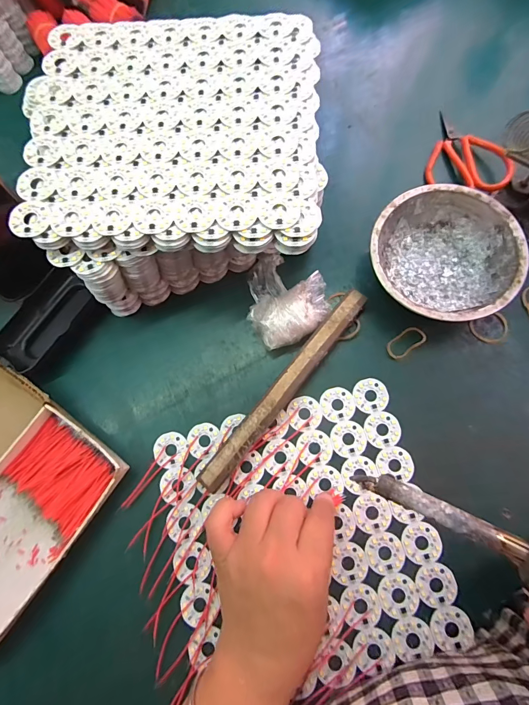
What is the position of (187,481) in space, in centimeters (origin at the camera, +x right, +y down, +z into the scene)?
(-6.7, 11.3, 30.6)

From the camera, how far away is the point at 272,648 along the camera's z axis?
21.2 cm

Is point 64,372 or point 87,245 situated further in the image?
point 64,372

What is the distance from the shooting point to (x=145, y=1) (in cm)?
43.0

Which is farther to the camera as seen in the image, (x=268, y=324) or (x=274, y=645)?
(x=268, y=324)

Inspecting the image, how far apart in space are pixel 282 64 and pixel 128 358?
0.29 meters

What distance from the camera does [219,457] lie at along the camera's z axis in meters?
0.29

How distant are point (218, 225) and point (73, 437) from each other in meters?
0.23

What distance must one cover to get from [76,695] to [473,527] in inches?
12.47

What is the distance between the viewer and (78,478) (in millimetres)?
302

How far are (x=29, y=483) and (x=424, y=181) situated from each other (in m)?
0.48

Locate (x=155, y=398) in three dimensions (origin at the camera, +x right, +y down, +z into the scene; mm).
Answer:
(-101, 43, 326)

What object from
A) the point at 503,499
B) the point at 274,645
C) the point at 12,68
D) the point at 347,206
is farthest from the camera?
the point at 12,68

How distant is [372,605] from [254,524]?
12.3cm

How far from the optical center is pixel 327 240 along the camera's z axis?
356mm

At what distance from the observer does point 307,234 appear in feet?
0.83

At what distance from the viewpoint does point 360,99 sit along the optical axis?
15.57 inches

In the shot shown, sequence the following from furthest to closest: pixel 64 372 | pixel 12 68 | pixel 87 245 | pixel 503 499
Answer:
pixel 12 68 → pixel 64 372 → pixel 503 499 → pixel 87 245

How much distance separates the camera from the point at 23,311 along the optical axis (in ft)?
1.09

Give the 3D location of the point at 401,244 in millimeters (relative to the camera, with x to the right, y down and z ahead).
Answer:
(134, -105, 344)

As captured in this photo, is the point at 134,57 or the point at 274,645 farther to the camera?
the point at 134,57

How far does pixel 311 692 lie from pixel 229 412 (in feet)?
0.71

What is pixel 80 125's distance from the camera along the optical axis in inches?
11.03
